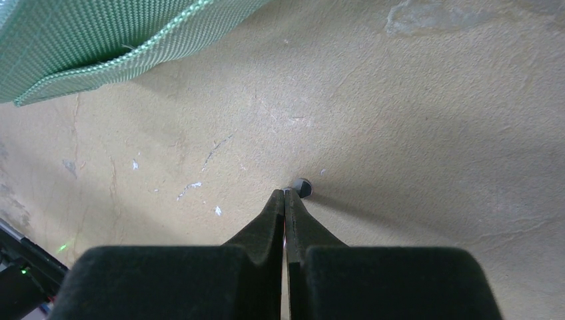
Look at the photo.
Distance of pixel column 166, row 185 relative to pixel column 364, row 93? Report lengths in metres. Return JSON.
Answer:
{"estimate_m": 0.146}
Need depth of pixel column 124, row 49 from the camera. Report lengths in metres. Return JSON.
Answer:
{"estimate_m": 0.091}
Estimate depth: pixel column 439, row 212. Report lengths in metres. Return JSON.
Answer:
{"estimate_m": 0.128}
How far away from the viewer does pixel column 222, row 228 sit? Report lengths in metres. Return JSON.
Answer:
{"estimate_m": 0.194}
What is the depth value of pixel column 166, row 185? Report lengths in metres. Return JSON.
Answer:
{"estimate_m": 0.198}
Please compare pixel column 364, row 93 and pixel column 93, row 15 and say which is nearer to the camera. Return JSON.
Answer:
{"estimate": "pixel column 93, row 15"}
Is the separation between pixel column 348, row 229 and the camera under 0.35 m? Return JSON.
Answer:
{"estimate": true}
